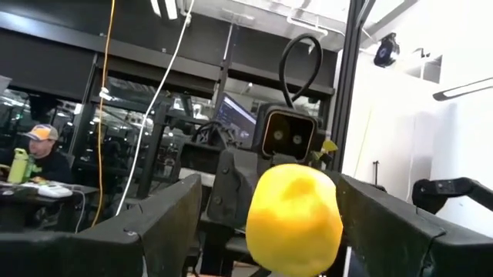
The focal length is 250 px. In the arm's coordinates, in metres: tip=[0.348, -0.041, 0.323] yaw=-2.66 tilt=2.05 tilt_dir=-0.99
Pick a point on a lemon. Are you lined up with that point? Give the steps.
Lemon: pixel (294, 219)
Going straight down, the gripper lands at: (268, 202)
Offset right in the picture ≈ 0.011 m
Offset up in the picture ≈ -0.005 m
Picture right, in the arm's axes = (cos(yaw), sin(yaw)) = (cos(-2.66), sin(-2.66)) = (-0.886, -0.463)
Picture up, in the arm's axes = (-sin(yaw), cos(yaw)) = (0.463, -0.886)
Move = offset right × picture right + offset up × picture up = 0.011 × (-0.886, -0.463) + (-0.005) × (0.463, -0.886) = (-0.012, -0.001) m
Goal = tip + move = (0.348, -0.041) + (-0.012, -0.001) = (0.336, -0.042) m
Distance to move = √((-0.012)² + (-0.001)²) = 0.012 m
Lined up (within 0.02 m)? 0.012 < 0.02, so yes
